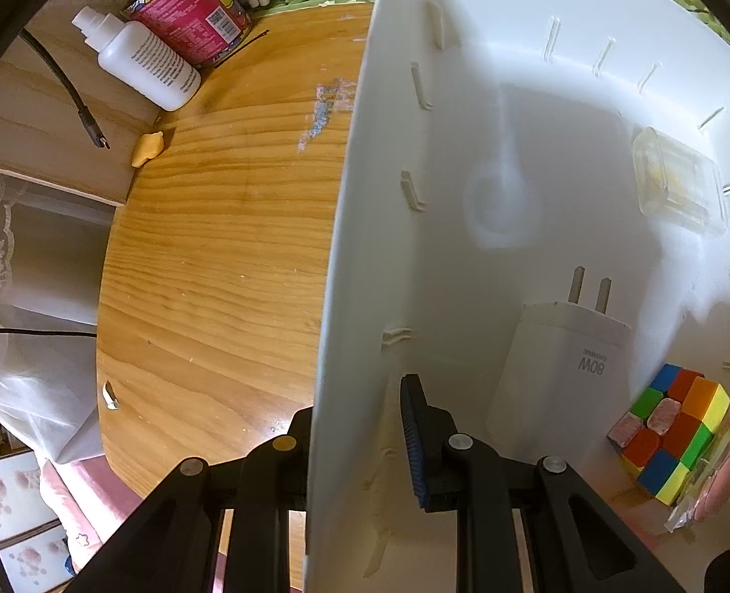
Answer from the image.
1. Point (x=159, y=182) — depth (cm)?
19.4 cm
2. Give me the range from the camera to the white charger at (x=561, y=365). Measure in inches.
3.3 in
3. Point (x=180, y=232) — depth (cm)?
18.4 cm
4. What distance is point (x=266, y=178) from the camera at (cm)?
17.1 cm
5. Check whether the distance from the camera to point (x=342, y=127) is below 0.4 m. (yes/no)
yes
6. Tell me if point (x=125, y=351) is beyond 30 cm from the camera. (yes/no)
no
